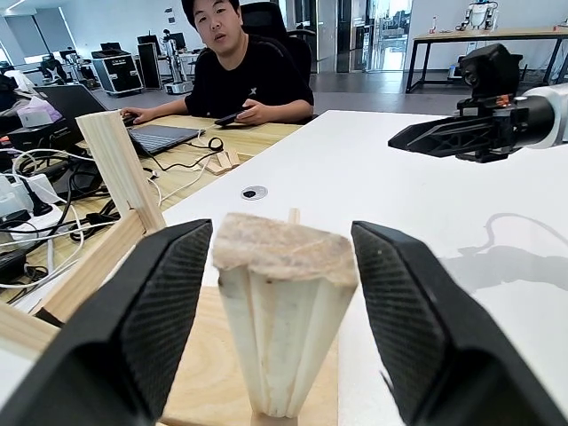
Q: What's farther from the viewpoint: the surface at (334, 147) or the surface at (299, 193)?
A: The surface at (334, 147).
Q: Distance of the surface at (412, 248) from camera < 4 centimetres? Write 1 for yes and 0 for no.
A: 0
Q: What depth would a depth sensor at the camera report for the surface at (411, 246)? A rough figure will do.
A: 7 centimetres.
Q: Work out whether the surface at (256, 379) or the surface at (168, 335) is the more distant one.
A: The surface at (256, 379).
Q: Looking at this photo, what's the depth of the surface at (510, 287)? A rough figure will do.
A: 32 centimetres.
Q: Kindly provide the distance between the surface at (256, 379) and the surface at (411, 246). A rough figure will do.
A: 12 centimetres.
